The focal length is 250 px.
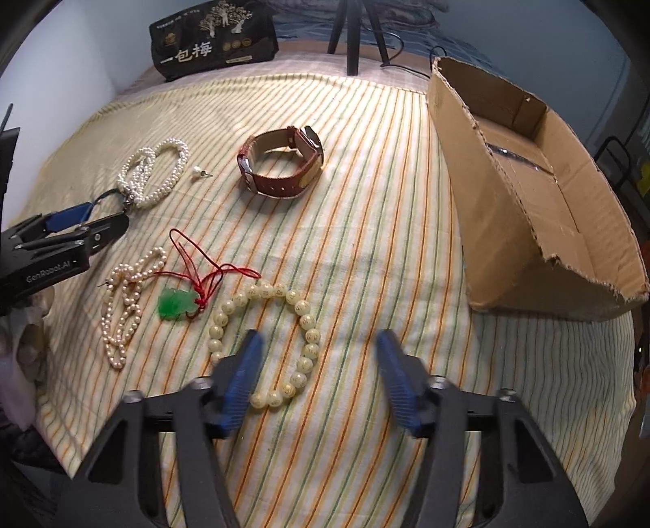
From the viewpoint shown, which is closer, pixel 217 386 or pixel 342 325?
pixel 217 386

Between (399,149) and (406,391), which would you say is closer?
(406,391)

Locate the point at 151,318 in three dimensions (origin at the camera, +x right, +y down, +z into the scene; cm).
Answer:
(-9.9, 2.9, 12.2)

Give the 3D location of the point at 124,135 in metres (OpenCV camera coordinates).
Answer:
(-0.263, -0.182, 0.222)

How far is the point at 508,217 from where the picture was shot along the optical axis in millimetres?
79

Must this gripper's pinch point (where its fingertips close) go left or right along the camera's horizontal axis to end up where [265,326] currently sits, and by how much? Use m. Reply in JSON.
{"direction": "left", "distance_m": 0.028}

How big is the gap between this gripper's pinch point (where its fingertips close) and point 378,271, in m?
0.047

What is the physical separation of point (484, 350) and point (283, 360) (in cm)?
10.7

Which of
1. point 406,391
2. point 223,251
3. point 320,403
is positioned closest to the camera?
point 406,391

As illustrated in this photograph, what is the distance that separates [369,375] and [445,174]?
152 mm

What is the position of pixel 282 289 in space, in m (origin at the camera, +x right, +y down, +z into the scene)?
(-0.019, 0.010, 0.126)

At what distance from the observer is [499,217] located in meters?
0.087

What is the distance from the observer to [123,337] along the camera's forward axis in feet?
0.378

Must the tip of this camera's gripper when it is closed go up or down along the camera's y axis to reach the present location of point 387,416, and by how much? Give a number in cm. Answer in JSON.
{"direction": "down", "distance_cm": 3.2}

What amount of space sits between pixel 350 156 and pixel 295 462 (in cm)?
19.5

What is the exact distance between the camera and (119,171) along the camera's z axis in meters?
0.187

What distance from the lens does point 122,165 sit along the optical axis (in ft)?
0.625

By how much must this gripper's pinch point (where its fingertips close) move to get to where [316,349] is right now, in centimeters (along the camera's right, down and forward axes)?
(-0.3, 0.1, -1.5)

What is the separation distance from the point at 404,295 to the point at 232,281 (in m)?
0.092

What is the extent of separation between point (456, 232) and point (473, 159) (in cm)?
5.0

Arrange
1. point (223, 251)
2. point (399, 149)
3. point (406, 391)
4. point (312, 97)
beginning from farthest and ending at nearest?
point (312, 97), point (399, 149), point (223, 251), point (406, 391)

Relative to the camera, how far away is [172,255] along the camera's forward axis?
0.139 metres

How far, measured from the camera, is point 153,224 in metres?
0.151

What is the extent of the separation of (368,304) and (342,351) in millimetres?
27

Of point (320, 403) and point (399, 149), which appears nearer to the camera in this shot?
point (320, 403)

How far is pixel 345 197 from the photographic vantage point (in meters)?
0.154

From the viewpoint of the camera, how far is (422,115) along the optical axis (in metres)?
0.207
